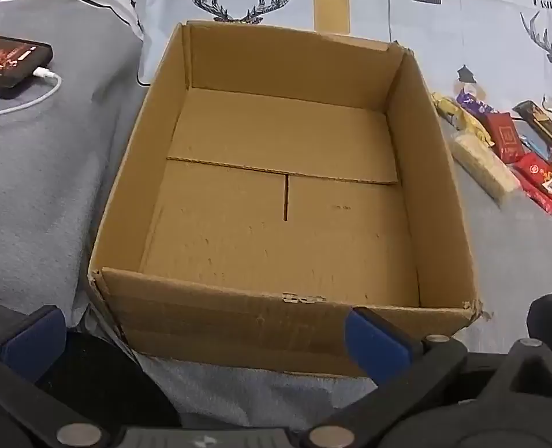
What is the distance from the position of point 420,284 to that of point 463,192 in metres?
0.190

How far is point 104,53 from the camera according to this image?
17.01 inches

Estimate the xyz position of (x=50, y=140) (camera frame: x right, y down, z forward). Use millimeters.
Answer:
(-199, -75, 340)

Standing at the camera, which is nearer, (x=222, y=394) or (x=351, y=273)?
(x=222, y=394)

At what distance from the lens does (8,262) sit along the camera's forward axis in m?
0.285

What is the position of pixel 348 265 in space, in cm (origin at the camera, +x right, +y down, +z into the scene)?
(7.1, 4.0, 41.4)

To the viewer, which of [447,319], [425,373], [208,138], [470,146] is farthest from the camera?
[470,146]

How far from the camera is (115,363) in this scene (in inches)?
13.76

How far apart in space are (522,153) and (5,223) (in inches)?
26.05

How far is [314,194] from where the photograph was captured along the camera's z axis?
464 mm

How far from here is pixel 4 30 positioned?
0.372 metres

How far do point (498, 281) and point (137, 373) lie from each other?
39.5 centimetres

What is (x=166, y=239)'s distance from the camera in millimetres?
403

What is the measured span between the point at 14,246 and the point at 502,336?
0.475 meters

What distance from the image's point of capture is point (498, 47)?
64.6 cm

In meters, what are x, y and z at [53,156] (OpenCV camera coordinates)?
(-0.196, -0.060, 0.342)

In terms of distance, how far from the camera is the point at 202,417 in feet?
1.207

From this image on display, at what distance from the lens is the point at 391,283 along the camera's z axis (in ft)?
1.322

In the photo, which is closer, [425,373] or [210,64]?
[425,373]

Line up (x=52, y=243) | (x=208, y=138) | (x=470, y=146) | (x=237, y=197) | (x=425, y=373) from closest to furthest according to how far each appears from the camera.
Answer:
(x=425, y=373)
(x=52, y=243)
(x=237, y=197)
(x=208, y=138)
(x=470, y=146)

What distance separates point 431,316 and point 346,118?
1.062 feet

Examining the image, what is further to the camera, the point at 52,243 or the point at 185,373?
the point at 185,373

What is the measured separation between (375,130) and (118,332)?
0.383 m
